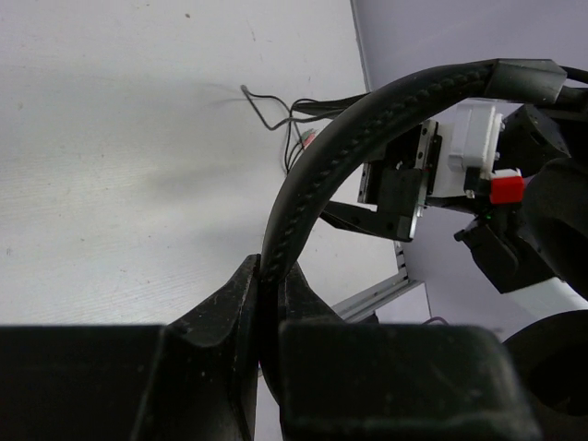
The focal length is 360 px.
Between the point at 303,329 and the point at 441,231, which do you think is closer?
the point at 303,329

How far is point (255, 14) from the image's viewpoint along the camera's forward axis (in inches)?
22.86

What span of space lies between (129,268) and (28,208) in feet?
0.400

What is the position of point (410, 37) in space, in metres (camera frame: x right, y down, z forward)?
(0.239, -0.376, 0.747)

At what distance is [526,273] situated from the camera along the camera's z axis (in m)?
0.334

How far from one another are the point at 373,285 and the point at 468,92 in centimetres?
66.0

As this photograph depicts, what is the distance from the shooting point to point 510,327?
72.6cm

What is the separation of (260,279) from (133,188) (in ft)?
1.239

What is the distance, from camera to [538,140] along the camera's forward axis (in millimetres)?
291

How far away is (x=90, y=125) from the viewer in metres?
0.410

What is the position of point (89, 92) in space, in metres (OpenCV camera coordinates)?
(-0.237, -0.148, 0.411)

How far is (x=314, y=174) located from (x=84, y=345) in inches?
3.19

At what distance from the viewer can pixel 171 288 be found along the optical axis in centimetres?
45.8

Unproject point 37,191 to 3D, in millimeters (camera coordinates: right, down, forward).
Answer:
(-270, -31, 371)

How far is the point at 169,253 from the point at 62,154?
6.48 inches

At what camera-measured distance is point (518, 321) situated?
0.715m

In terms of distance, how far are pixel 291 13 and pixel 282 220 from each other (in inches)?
25.25

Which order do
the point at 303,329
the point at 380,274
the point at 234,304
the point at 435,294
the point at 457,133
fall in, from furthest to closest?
the point at 435,294 → the point at 380,274 → the point at 457,133 → the point at 234,304 → the point at 303,329

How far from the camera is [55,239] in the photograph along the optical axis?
1.245 feet

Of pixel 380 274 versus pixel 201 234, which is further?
pixel 380 274

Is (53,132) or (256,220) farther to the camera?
(256,220)

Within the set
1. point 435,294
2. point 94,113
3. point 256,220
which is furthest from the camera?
point 435,294

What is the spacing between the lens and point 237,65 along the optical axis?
0.551 meters
